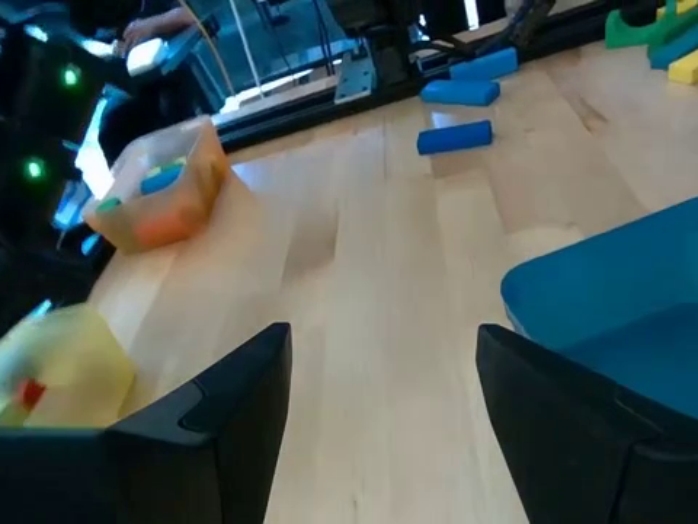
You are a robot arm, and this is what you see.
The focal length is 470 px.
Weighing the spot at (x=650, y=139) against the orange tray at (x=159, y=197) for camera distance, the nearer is the spot at (x=650, y=139).
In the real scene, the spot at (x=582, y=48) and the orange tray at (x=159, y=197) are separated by 506 mm, point to point.
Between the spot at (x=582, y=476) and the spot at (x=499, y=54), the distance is 581 mm.
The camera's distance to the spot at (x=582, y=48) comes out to 554 mm.
